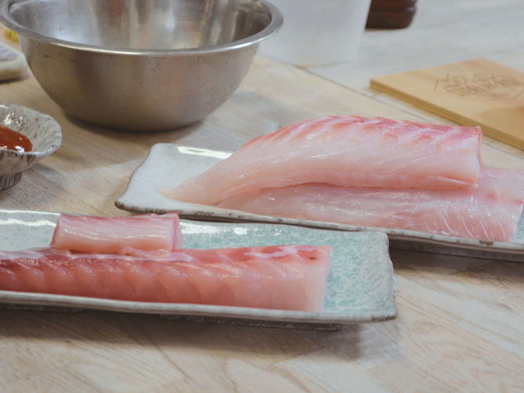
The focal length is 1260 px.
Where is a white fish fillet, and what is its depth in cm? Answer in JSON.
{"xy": [343, 159], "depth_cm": 78.7}
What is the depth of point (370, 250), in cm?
73.4
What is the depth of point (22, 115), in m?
0.857
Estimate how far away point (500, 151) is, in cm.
96.3
